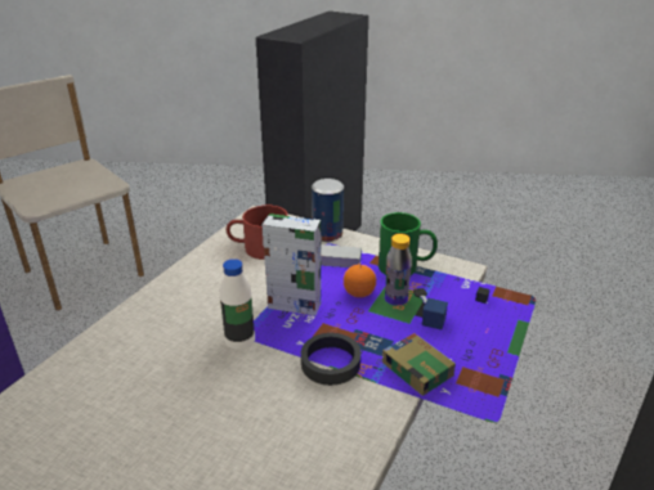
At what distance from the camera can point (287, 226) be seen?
0.966 meters

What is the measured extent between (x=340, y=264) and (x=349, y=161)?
5.549 feet

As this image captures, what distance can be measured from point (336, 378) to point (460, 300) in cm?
31.5

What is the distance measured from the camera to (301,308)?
1044 millimetres

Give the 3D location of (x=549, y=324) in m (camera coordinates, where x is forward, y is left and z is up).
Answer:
(2.462, -0.937, -0.337)

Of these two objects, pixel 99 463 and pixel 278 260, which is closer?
pixel 99 463

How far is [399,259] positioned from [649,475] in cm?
52.7

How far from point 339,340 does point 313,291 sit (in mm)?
103

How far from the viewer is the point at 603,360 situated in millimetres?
2276

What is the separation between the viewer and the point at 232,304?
0.925 metres

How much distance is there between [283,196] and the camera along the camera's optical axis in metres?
2.528

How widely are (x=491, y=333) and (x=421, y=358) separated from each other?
16.4cm

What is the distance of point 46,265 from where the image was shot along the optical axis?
243.4cm

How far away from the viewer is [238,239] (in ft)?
4.020

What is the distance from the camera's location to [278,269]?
3.322 ft

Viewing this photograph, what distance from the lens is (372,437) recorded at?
0.820 metres

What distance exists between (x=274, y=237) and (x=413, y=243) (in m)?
0.285

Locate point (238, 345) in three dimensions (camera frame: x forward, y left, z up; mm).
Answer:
(970, 144, -164)

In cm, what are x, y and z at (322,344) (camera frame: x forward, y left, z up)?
(96.8, 0.7, -16.3)
